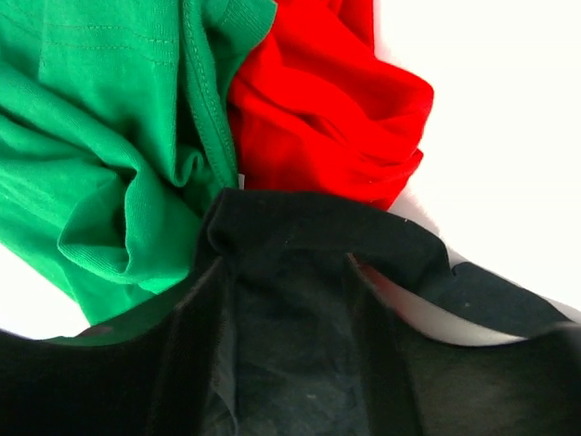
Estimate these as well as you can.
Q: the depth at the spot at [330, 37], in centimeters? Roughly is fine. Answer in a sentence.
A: The camera is separated from the spot at [330, 37] by 15 centimeters.
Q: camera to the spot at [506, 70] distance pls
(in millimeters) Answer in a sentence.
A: The spot at [506, 70] has a depth from the camera of 159 millimeters.
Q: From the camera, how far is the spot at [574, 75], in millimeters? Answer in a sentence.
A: The spot at [574, 75] appears at a camera distance of 152 millimeters.
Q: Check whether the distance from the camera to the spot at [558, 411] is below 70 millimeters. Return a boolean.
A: True
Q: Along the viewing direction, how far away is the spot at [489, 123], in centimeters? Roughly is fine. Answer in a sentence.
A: The distance from the camera to the spot at [489, 123] is 17 centimeters.
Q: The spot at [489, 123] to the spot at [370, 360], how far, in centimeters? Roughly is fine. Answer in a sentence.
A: As the crow flies, the spot at [489, 123] to the spot at [370, 360] is 12 centimeters.
